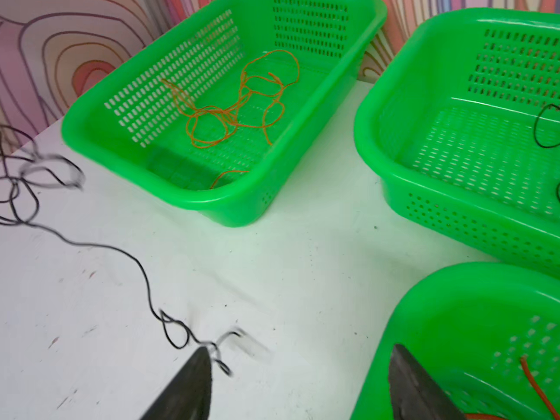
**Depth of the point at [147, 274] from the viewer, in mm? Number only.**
317

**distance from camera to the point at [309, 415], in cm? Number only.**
22.4

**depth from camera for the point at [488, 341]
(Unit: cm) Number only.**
18.7

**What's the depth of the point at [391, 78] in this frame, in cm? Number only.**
27.2

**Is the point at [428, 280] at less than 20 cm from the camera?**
Yes

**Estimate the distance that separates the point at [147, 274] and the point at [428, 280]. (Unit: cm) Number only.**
27.1

